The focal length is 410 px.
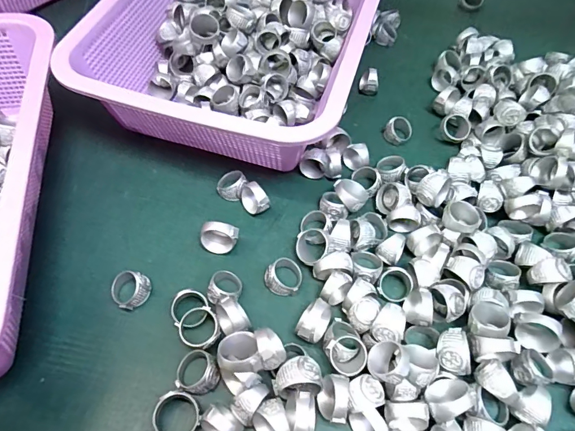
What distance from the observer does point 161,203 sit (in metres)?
0.344

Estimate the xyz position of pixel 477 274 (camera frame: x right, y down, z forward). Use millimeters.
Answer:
(133, 42, 291)

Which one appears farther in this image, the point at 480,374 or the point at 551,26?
the point at 551,26

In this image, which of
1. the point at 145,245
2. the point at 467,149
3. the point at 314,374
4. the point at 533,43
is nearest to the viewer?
the point at 314,374

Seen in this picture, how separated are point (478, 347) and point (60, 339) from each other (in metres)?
0.275

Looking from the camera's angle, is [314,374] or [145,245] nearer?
[314,374]

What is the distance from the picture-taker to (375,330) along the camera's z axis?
264mm

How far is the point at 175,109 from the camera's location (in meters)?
0.350

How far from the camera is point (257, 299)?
301mm

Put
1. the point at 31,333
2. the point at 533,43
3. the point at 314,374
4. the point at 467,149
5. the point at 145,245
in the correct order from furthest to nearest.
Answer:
the point at 533,43
the point at 467,149
the point at 145,245
the point at 31,333
the point at 314,374

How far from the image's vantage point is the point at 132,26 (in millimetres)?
377

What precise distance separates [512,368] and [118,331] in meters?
0.268

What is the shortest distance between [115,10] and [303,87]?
0.581ft

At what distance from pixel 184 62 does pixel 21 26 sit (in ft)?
0.453

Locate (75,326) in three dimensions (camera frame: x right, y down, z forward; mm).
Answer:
(-147, 77, 287)

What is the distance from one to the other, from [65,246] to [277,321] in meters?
0.173

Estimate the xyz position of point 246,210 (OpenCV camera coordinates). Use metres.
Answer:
(-0.033, -0.004, 0.338)

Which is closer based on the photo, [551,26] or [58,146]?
[58,146]

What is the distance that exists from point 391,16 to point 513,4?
17.4 centimetres

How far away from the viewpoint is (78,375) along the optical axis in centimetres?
26.9

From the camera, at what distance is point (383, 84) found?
431 millimetres

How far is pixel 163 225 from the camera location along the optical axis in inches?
13.06

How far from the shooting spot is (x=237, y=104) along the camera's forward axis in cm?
36.5
